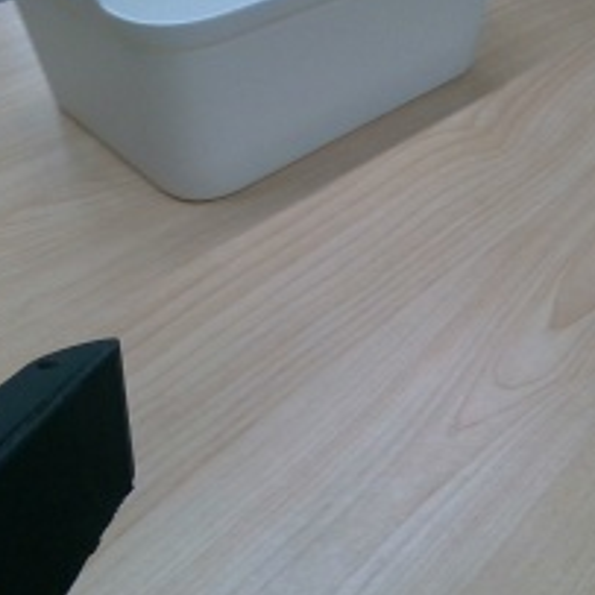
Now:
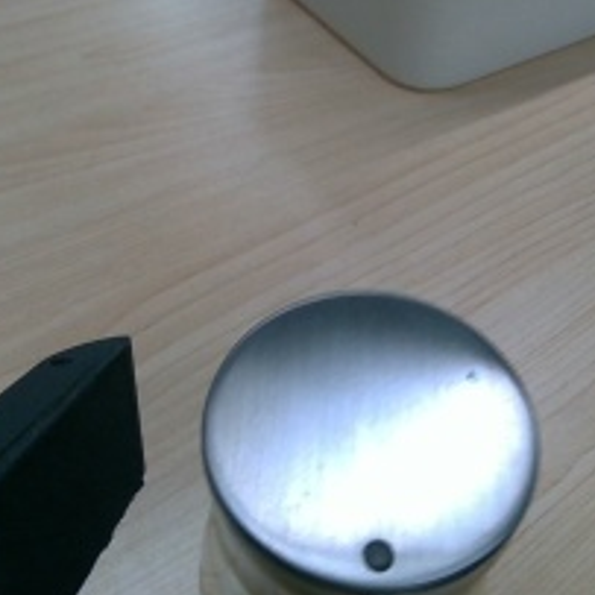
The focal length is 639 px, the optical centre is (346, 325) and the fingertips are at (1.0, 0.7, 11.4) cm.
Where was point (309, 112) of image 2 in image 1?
[82, 244]
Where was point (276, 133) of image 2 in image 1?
[45, 272]
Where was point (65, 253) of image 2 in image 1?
out of view
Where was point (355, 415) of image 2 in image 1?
out of view
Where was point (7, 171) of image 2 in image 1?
out of view
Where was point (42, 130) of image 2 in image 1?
out of view
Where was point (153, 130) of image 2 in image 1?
out of view
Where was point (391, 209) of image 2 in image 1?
[158, 338]
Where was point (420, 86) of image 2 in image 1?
[196, 197]
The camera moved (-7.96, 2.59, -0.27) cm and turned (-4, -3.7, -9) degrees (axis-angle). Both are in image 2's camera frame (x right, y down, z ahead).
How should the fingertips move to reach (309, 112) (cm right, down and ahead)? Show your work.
Match in image 1: (82, 244)
Lens distortion: small
Corrected for the turn = (82, 244) rotated by (4, 3.7, 9) degrees = (145, 164)
Disparity in x = 145 - 309 = -164 px
Pixels from centre = 145 - 346 = -201 px
Depth = (focal length × move right - pixels from centre × move ahead) / disparity = (639 × (-7.96) - (-201) × (-0.27)) / (-164) = (-5086.44 - 54.27) / (-164) = -5140.71 / (-164) = 31.3 cm
Right of the camera = (x - centre x) × depth / focal length = (309 - 346) × 31.3 / 639 = -1.8 cm
Down from the camera = (y - centre y) × depth / focal length = (112 - 325) × 31.3 / 639 = -10.4 cm
Offset = (right, down, depth) - fingertips = (-1.8, -10.4, 31.3) - (1.0, 0.7, 11.4) = (-2.8, -11.1, 19.9) cm
Would closing now pinch that exact spot? no
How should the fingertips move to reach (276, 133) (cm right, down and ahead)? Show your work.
Match in image 1: (45, 272)
Lens distortion: small
Corrected for the turn = (45, 272) rotated by (4, 3.7, 9) degrees = (106, 186)
Disparity in x = 106 - 276 = -170 px
Pixels from centre = 106 - 346 = -240 px
Depth = (focal length × move right - pixels from centre × move ahead) / disparity = (639 × (-7.96) - (-240) × (-0.27)) / (-170) = (-5086.44 - 64.8) / (-170) = -5151.24 / (-170) = 30.3 cm
Right of the camera = (x - centre x) × depth / focal length = (276 - 346) × 30.3 / 639 = -3.3 cm
Down from the camera = (y - centre y) × depth / focal length = (133 - 325) × 30.3 / 639 = -9.1 cm
Offset = (right, down, depth) - fingertips = (-3.3, -9.1, 30.3) - (1.0, 0.7, 11.4) = (-4.3, -9.8, 18.9) cm
Would closing now pinch that exact spot? no
